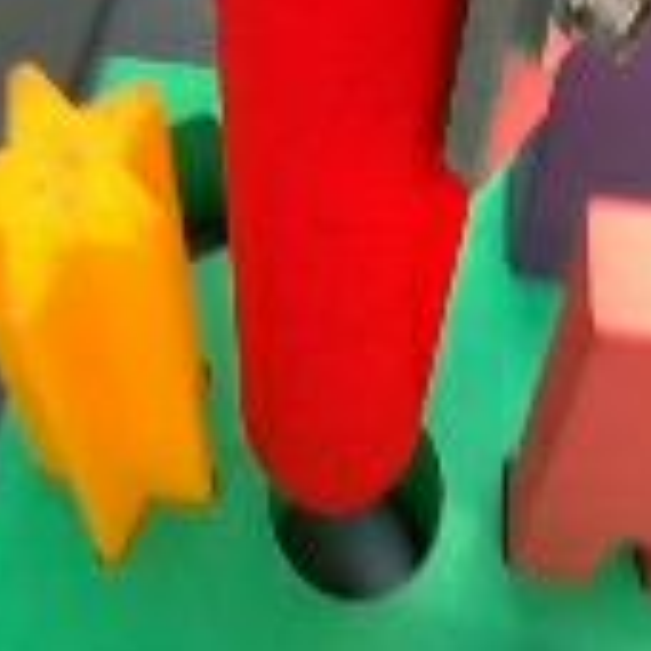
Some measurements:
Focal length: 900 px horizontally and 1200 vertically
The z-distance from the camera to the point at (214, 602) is 26 cm.
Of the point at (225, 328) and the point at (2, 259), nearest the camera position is the point at (2, 259).
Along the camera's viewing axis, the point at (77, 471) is 23 cm out.
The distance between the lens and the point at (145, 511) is 27 cm.
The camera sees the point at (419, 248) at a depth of 17 cm.
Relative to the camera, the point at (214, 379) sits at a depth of 29 cm.
